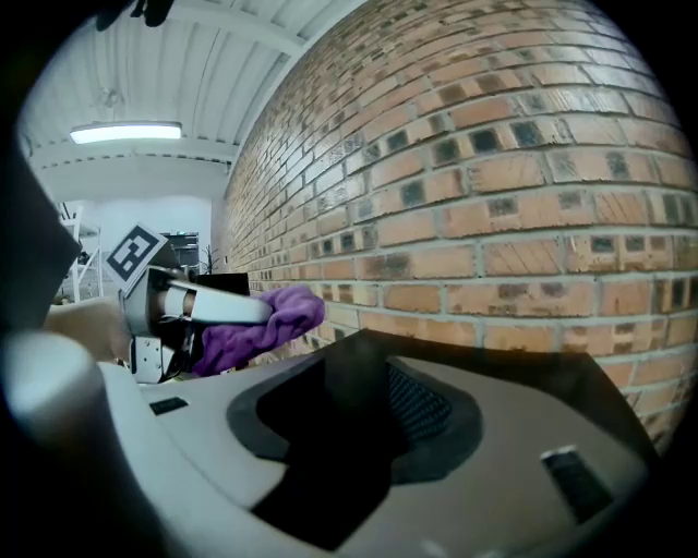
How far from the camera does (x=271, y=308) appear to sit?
151 millimetres

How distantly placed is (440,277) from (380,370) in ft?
0.56

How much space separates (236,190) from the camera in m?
1.31

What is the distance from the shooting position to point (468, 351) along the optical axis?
19.6 cm

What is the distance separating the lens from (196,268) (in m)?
2.59

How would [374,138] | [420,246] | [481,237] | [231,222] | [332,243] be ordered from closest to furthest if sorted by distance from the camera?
[481,237] → [420,246] → [374,138] → [332,243] → [231,222]

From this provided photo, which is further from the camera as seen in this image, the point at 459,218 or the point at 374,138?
the point at 374,138

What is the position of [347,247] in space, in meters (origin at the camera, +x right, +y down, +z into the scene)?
(-0.007, -0.065, 0.383)

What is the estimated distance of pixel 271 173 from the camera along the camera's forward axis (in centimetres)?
68.3

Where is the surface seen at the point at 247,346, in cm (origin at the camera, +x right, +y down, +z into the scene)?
(-9.3, 6.4, 12.7)

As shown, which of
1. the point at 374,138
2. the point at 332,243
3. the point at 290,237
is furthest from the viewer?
the point at 290,237

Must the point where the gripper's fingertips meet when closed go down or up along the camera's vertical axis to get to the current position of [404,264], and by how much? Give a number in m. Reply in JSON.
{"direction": "up", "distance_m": 0.073}

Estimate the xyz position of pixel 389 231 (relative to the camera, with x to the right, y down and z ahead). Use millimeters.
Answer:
(76, -84, 304)

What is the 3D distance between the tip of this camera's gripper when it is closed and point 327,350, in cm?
16.2

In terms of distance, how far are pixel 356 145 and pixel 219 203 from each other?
301.3 cm

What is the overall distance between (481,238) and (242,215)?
1.41 metres

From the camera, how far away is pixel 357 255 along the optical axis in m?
0.36

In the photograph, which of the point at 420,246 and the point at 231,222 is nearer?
the point at 420,246

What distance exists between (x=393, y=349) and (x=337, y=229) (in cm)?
29.7

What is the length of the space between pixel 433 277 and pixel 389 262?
8.7 cm

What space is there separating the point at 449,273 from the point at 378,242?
0.479 ft

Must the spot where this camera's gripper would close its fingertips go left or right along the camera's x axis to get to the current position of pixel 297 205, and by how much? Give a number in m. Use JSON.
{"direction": "left", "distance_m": 0.175}

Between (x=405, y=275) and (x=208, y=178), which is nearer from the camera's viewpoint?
(x=405, y=275)

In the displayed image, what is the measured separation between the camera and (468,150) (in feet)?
0.62

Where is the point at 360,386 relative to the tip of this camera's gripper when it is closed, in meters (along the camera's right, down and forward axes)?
(0.018, 0.073, 0.058)

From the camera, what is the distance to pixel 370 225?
0.33 meters

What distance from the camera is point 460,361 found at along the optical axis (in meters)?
0.18
